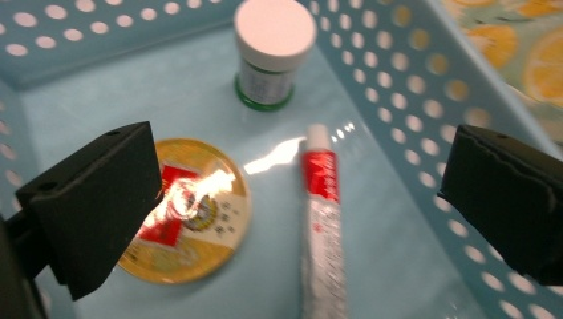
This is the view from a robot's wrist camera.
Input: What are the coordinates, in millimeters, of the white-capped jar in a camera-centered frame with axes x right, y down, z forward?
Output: [-4, -68, 144]
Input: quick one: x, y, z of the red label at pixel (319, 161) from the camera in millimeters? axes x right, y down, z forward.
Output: [21, 1, 159]
